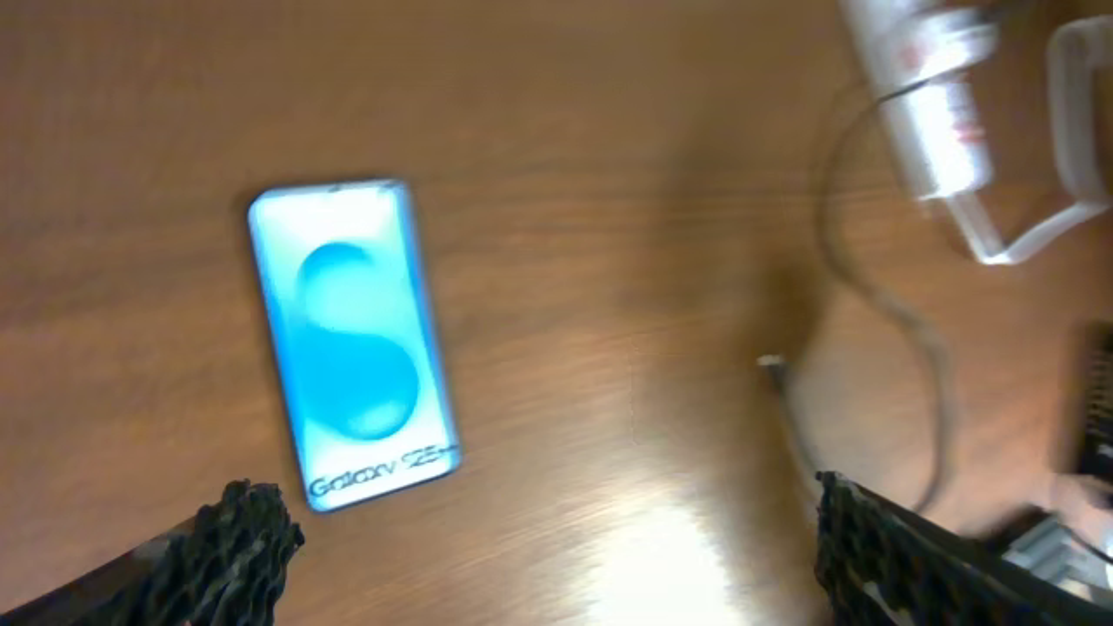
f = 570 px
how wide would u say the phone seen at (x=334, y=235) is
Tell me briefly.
The span of the phone seen at (x=334, y=235) from edge to edge is 7.9 centimetres.
